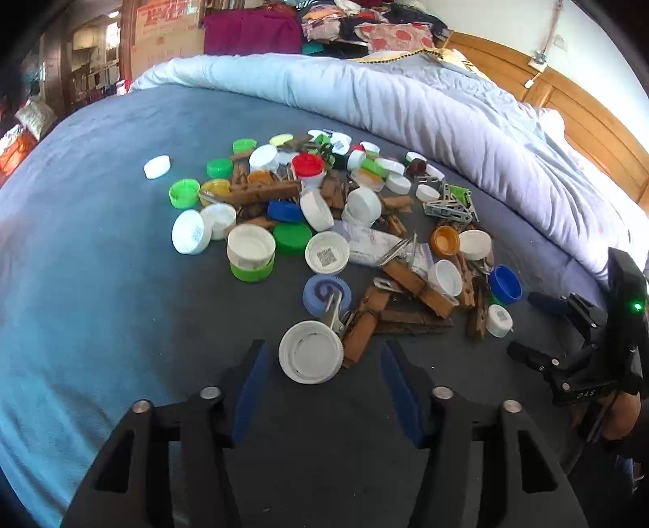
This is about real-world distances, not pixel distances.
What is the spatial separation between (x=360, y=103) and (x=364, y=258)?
33.7 cm

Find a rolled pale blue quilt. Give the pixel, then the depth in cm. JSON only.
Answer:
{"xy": [406, 105], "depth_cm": 31.3}

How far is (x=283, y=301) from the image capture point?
0.150m

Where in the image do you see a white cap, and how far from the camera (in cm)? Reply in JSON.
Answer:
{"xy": [311, 352], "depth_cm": 11.9}

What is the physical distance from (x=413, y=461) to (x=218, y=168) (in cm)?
28.1

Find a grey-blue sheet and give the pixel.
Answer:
(101, 284)

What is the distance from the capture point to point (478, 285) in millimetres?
176

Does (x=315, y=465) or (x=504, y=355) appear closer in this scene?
(x=315, y=465)

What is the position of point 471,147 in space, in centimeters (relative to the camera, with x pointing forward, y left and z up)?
(30.0, -23.1, 20.6)

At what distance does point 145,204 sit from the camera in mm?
180

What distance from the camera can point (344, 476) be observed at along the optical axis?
0.094 m

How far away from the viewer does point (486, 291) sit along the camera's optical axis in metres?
0.173

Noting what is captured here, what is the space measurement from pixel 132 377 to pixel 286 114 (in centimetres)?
45.0

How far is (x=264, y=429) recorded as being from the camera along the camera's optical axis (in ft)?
0.337

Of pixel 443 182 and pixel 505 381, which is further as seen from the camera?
pixel 443 182

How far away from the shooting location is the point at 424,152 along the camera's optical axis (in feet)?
1.167

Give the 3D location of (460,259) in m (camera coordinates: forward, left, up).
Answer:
(0.186, -0.115, 0.016)

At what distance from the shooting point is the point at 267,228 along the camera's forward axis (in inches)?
6.73

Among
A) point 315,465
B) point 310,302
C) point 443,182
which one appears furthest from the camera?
point 443,182

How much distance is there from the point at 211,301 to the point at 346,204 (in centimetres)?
12.3
